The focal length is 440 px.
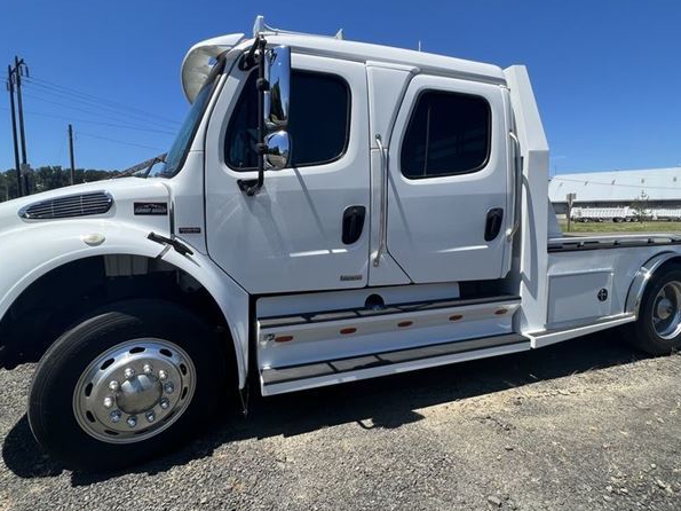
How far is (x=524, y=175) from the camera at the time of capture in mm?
3555

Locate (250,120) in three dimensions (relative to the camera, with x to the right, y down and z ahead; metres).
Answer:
(-0.58, -0.88, 2.87)

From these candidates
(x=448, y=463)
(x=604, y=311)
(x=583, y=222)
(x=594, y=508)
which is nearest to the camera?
(x=594, y=508)

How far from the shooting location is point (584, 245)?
12.5 ft

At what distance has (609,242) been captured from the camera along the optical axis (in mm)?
3973

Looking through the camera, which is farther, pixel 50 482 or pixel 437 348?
pixel 437 348

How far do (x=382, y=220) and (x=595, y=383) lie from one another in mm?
2459

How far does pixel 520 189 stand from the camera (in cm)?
356

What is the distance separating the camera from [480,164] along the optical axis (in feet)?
11.3

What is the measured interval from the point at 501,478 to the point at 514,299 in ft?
4.88

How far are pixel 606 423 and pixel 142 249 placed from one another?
3306mm

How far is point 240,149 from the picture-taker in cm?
286

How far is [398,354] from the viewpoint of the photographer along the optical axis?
10.4ft

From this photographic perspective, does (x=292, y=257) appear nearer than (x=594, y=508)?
No

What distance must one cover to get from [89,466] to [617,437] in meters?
3.28

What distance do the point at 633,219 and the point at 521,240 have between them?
211 ft

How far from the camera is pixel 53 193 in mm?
2808

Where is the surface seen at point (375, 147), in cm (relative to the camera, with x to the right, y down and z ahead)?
(25, -76, 307)

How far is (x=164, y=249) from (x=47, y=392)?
96 cm

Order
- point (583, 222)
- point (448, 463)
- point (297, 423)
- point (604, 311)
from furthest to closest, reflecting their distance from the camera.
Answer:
point (583, 222) → point (604, 311) → point (297, 423) → point (448, 463)

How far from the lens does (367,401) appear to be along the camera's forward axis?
11.6 ft

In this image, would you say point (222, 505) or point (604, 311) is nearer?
point (222, 505)

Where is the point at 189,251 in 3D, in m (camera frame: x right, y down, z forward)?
(-0.92, -0.03, 2.71)
